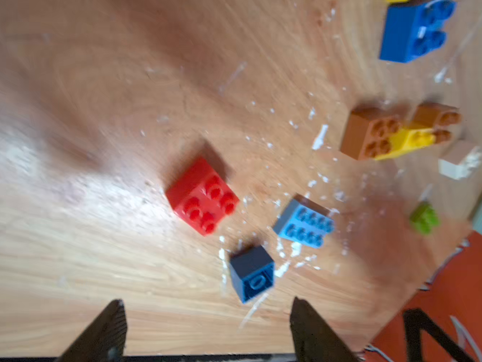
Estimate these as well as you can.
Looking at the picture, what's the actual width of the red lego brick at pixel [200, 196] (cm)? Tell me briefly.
I'd put it at 3.5 cm.

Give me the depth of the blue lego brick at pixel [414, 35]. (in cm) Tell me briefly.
Maybe 15.3 cm.

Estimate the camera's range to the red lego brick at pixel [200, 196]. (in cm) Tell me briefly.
Roughly 13.5 cm from the viewpoint.

